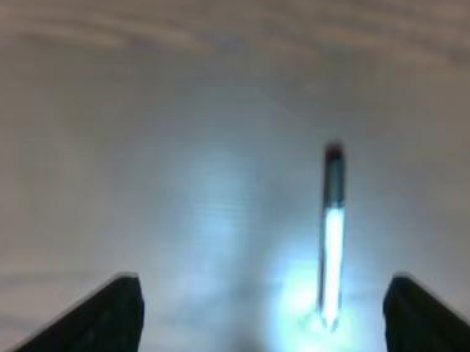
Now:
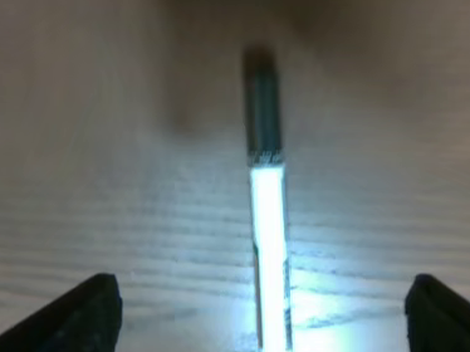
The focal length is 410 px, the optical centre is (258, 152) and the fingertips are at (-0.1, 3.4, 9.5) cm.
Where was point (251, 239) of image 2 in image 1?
[321, 246]
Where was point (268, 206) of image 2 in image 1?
[334, 231]
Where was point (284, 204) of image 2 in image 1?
[343, 229]
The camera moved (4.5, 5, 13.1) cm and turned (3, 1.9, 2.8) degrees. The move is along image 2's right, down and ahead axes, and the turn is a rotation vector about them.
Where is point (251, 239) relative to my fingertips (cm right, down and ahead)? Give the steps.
Same point in image 1: (321, 246)
Lens distortion: small
Without the rotation = (321, 246) rotated by (-3, -1.9, -2.8) degrees = (313, 265)
Parallax in x = 313 − 251 = 62 px
Pixels from centre = 313 − 258 = 55 px
Depth = (focal length × move right − pixels from centre × move ahead) / parallax = (410 × 4.5 − 55 × 13.1) / 62 = (1845 − 720.5) / 62 = 1124.5 / 62 = 18.1 cm
Right of the camera = (x − centre x) × depth / focal length = (251 − 258) × 18.1 / 410 = -0.3 cm
Down from the camera = (y − centre y) × depth / focal length = (239 − 152) × 18.1 / 410 = 3.8 cm
Offset = (right, down, depth) − fingertips = (-0.3, 3.8, 18.1) − (-0.1, 3.4, 9.5) = (-0.2, 0.4, 8.6) cm
Between the fingers? no
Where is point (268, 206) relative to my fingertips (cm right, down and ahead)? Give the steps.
Same point in image 1: (334, 231)
Lens distortion: small
Without the rotation = (334, 231) rotated by (-3, -1.9, -2.8) degrees = (325, 249)
Parallax in x = 325 − 268 = 57 px
Pixels from centre = 325 − 258 = 67 px
Depth = (focal length × move right − pixels from centre × move ahead) / parallax = (410 × 4.5 − 67 × 13.1) / 57 = (1845 − 877.7) / 57 = 967.3 / 57 = 17.0 cm
Right of the camera = (x − centre x) × depth / focal length = (268 − 258) × 17.0 / 410 = 0.4 cm
Down from the camera = (y − centre y) × depth / focal length = (206 − 152) × 17.0 / 410 = 2.2 cm
Offset = (right, down, depth) − fingertips = (0.4, 2.2, 17.0) − (-0.1, 3.4, 9.5) = (0.5, -1.2, 7.5) cm
Between the fingers? no
